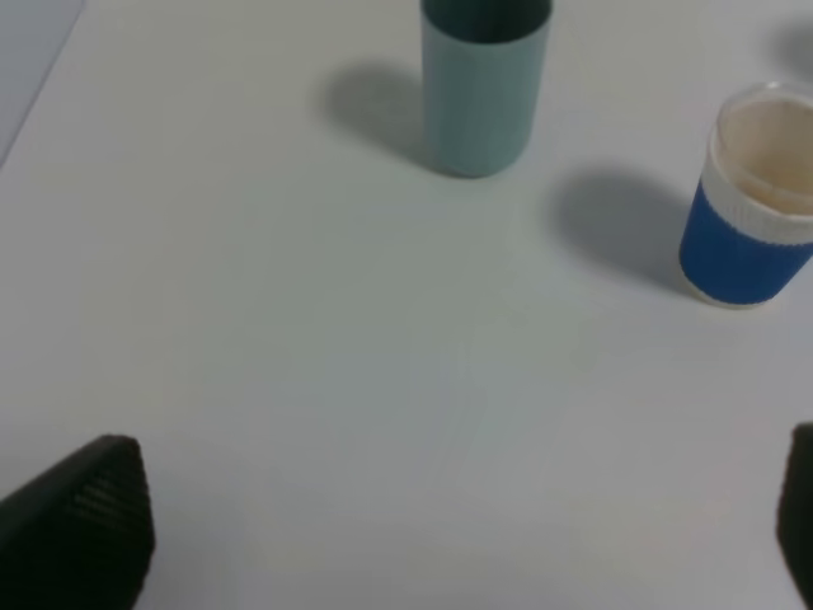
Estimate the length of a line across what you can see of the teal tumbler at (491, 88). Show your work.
True span ≈ 6.1 cm
Edges: (423, 88), (539, 88)
Span in the image = 539 − 423 = 116 px
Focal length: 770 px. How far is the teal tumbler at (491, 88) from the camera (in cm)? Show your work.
Distance from the camera = focal length × true span ÷ span in the image = 770 × 6.1 ÷ 116 = 40.5 cm
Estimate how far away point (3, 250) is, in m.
0.421
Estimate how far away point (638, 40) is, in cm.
49.7
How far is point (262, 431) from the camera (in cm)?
36.2
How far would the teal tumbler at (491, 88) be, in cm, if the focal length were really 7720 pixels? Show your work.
Distance from the camera = focal length × true span ÷ span in the image = 7720 × 6.1 ÷ 116 = 406.0 cm
